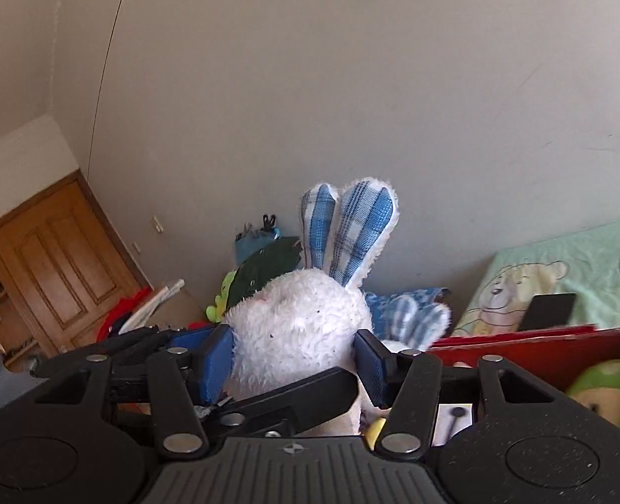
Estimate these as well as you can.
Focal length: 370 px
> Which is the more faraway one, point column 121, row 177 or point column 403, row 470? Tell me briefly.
Probably point column 121, row 177.
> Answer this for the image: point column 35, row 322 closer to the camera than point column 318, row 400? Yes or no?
No
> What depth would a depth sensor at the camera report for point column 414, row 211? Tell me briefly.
Its depth is about 28.0 in.
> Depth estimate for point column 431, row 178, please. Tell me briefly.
25.4 in from the camera.
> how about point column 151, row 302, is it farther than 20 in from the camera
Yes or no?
Yes
